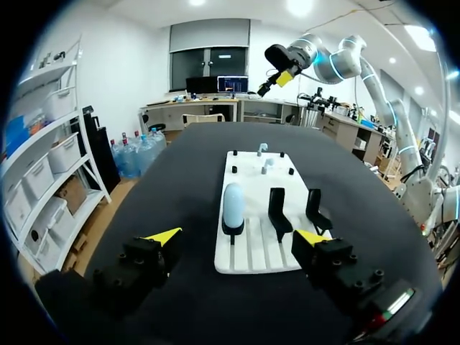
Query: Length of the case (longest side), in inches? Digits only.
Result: 2.0
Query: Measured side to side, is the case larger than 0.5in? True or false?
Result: True.
